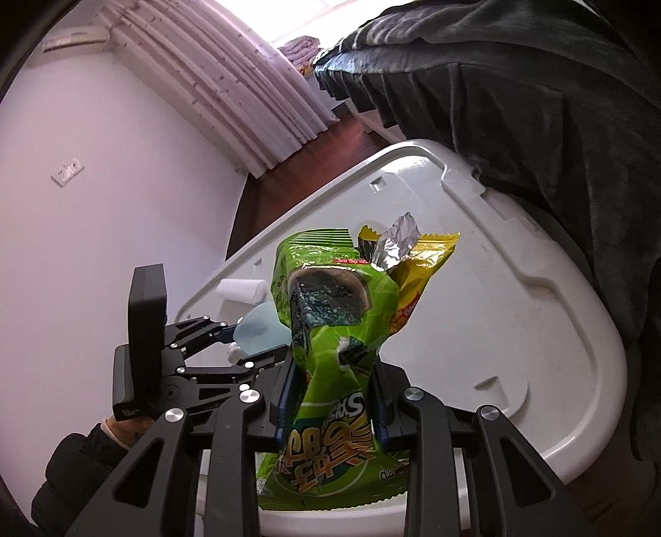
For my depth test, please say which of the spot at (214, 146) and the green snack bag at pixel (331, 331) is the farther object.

The spot at (214, 146).

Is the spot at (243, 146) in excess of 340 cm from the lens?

No.

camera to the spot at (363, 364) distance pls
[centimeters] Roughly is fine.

8 cm.

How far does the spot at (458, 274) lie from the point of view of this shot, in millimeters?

195 mm.

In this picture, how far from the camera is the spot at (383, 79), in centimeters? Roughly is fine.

31 cm.

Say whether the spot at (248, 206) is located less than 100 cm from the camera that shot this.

No.

